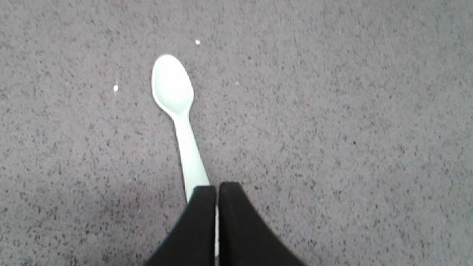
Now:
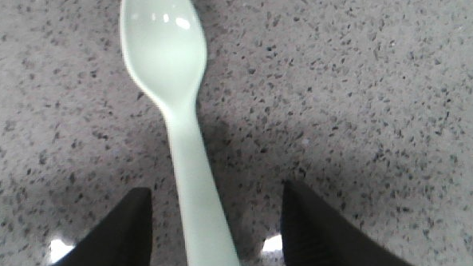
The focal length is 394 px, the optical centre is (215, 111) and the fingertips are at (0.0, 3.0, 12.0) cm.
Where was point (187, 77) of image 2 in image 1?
[184, 103]
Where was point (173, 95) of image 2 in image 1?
[177, 110]
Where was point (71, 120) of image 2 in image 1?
[123, 124]
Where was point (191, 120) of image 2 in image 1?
[186, 121]
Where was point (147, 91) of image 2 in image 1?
[164, 108]
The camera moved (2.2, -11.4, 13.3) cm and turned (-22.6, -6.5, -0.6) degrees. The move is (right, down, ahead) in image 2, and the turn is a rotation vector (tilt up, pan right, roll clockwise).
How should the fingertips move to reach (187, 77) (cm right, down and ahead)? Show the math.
In image 1: (184, 103)
Lens distortion: small
Corrected for the turn = (184, 103) rotated by (22.6, 6.5, 0.6) degrees = (230, -63)
Parallax in y = -63 - 77 = -140 px
Pixels from centre = -63 - 111 = -174 px
Depth = (focal length × move down - pixels from centre × move ahead) / parallax = (394 × (-11.4) - (-174) × 13.3) / (-140) = (-4491.6 - (-2314.2)) / (-140) = -2177.4 / (-140) = 15.6 cm
Right of the camera = (x - centre x) × depth / focal length = (187 - 215) × 15.6 / 394 = -1.1 cm
Down from the camera = (y - centre y) × depth / focal length = (77 - 111) × 15.6 / 394 = -1.3 cm
From the fingertips = (right, down, depth) - fingertips = (-1.1, -1.3, 15.6) - (0.0, 3.0, 12.0) = (-1.1, -4.3, 3.6) cm
Would closing now pinch that exact spot? no
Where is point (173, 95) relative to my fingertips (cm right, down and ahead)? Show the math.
In image 1: (177, 110)
Lens distortion: small
Corrected for the turn = (177, 110) rotated by (22.6, 6.5, 0.6) degrees = (222, -54)
Parallax in y = -54 - 95 = -149 px
Pixels from centre = -54 - 111 = -165 px
Depth = (focal length × move down - pixels from centre × move ahead) / parallax = (394 × (-11.4) - (-165) × 13.3) / (-149) = (-4491.6 - (-2194.5)) / (-149) = -2297.1 / (-149) = 15.4 cm
Right of the camera = (x - centre x) × depth / focal length = (173 - 215) × 15.4 / 394 = -1.6 cm
Down from the camera = (y - centre y) × depth / focal length = (95 - 111) × 15.4 / 394 = -0.6 cm
From the fingertips = (right, down, depth) - fingertips = (-1.6, -0.6, 15.4) - (0.0, 3.0, 12.0) = (-1.6, -3.6, 3.4) cm
Would closing now pinch that exact spot? no
